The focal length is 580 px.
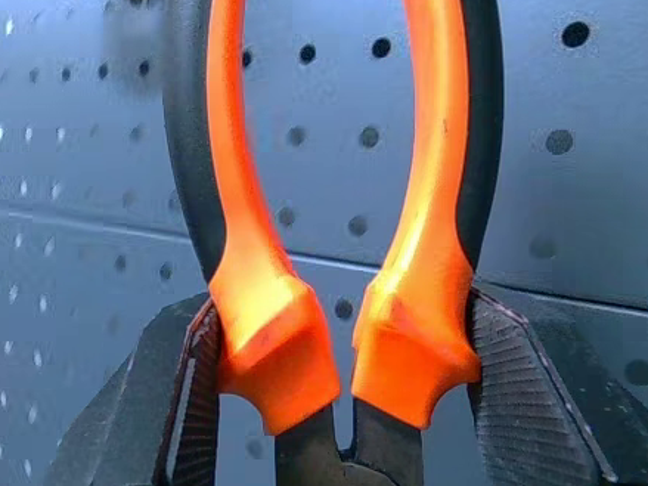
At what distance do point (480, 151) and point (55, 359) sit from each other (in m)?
0.216

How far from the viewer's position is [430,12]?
0.282ft

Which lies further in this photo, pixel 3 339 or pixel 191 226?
pixel 3 339

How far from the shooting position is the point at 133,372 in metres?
0.072

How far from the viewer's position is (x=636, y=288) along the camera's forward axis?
0.134 meters

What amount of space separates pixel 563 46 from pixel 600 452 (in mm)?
108

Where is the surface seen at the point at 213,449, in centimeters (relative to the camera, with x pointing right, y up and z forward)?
(-1.6, -3.0, 8.3)

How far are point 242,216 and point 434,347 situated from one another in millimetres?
33

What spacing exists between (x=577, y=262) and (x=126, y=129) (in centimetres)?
16.3

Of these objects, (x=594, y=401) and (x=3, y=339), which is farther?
(x=3, y=339)

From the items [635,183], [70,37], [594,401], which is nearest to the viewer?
[594,401]

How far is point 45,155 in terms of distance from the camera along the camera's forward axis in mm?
245

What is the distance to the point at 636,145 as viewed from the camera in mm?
134

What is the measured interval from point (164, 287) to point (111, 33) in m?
0.102

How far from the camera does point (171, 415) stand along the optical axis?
0.217 feet

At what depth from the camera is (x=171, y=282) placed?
0.203 metres

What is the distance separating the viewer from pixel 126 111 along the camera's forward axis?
0.716 feet

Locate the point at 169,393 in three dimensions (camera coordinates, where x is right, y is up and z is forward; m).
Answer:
(-0.019, -0.018, 0.068)

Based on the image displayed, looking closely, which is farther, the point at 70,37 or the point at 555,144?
the point at 70,37

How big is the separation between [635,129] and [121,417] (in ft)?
0.405

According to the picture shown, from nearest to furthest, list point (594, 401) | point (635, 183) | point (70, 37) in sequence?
point (594, 401) → point (635, 183) → point (70, 37)

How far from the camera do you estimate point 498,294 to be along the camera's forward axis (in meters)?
0.090

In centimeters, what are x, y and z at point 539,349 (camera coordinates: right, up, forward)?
(2.7, -1.4, 7.5)
